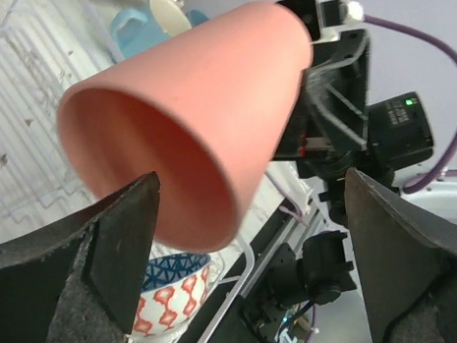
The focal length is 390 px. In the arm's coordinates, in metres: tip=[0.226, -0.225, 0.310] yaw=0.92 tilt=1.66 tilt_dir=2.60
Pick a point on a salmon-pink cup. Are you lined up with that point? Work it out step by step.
Salmon-pink cup: at (194, 111)
Spot straight below the gripper: (248, 182)
Gap right in the image ≈ -0.036 m
Gap up in the image ≈ 0.004 m
Image right, in the arm's axes = (cos(yaw), sin(yaw)) = (cos(0.92), sin(0.92)) = (0.606, 0.796)
Image up, in the arm's axes = (-sin(yaw), cos(yaw)) = (-0.796, 0.606)
Move = gap right × image right + gap up × image up = -0.036 × (0.606, 0.796) + 0.004 × (-0.796, 0.606) = (-0.025, -0.026) m
Target = tip + move = (0.226, -0.225) + (-0.025, -0.026) = (0.201, -0.251) m
Length of the move = √((-0.025)² + (-0.026)²) = 0.036 m
Lined up (within 0.02 m)? 0.036 ≥ 0.02, so no
